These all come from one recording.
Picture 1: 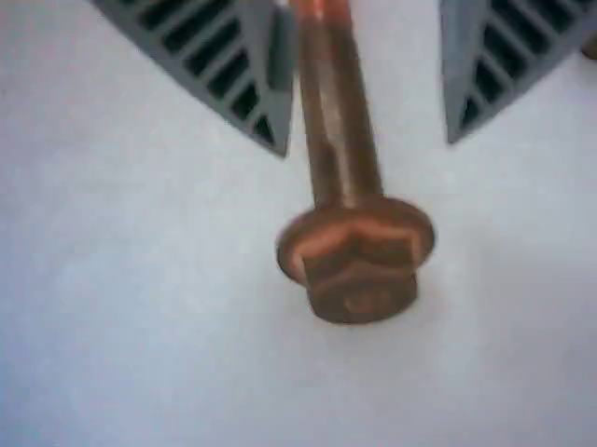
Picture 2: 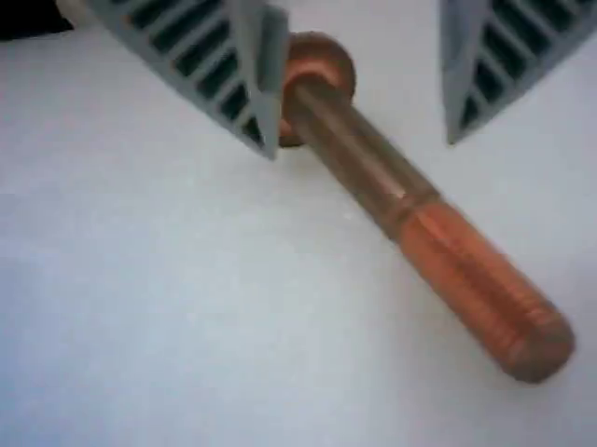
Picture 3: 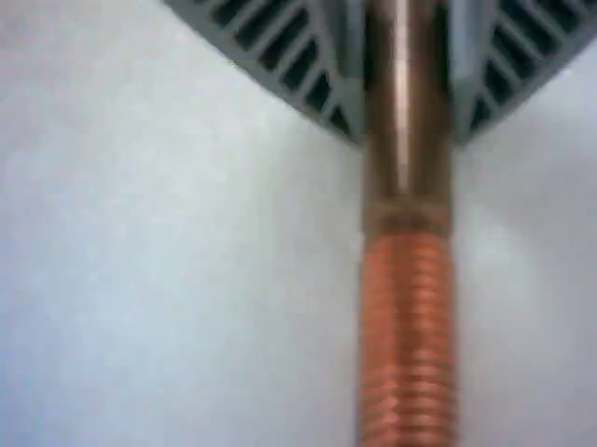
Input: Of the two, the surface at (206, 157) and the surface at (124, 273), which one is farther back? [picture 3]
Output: the surface at (124, 273)
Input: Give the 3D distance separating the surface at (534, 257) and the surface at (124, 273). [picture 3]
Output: 12.5 cm
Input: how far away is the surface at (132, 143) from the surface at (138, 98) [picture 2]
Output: 1.9 cm
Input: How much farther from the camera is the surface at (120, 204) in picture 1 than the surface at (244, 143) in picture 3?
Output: 3.9 cm
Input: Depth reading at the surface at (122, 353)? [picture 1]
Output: 18.1 cm
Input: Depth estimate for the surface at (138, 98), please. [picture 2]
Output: 17.4 cm
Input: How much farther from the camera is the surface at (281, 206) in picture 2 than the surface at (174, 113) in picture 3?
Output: 6.9 cm
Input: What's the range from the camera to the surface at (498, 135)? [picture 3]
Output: 9.9 cm
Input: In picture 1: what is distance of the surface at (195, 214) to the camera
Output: 14.7 cm
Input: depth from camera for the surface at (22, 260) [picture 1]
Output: 16.0 cm
